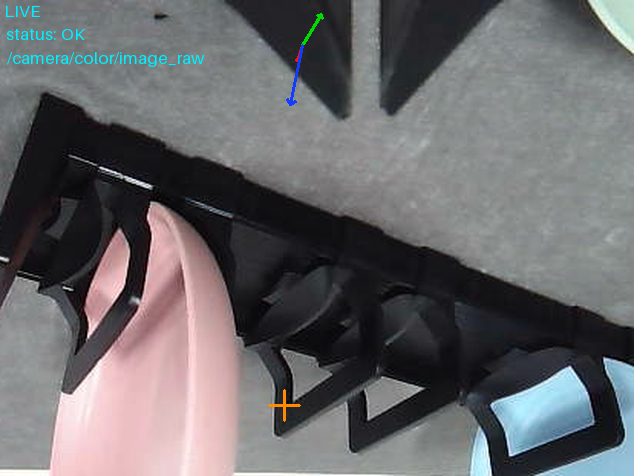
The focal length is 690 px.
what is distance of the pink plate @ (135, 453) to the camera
0.344 metres
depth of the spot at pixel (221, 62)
0.269 metres
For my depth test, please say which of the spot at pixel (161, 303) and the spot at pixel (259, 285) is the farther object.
the spot at pixel (259, 285)
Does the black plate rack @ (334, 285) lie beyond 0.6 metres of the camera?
nope
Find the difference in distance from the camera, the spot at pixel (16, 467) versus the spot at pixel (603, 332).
0.261 metres
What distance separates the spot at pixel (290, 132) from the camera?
0.298 metres
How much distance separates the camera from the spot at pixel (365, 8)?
0.245 metres
